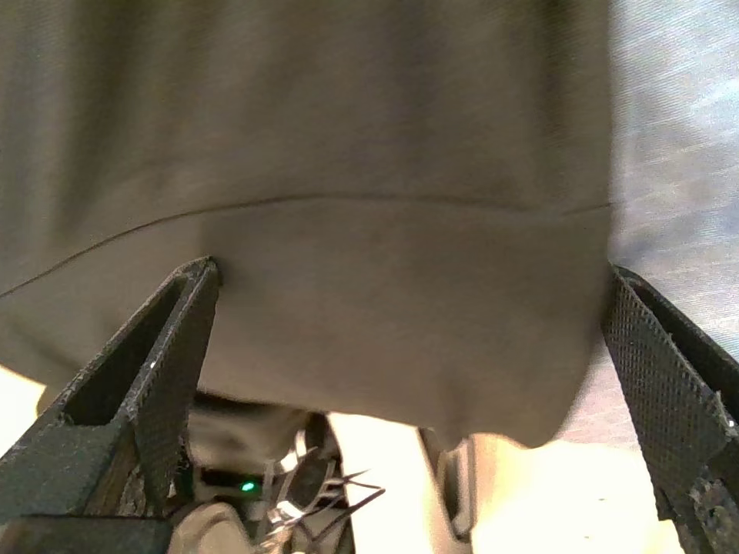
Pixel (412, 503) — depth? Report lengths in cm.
approx. 51.0 cm
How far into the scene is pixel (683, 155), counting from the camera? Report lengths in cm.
approx. 9.5 cm
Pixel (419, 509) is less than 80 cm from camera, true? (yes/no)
yes
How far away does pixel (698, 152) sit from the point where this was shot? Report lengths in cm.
approx. 9.4 cm
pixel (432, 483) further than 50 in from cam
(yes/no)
no
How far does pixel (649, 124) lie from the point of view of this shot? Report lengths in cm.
approx. 9.5 cm
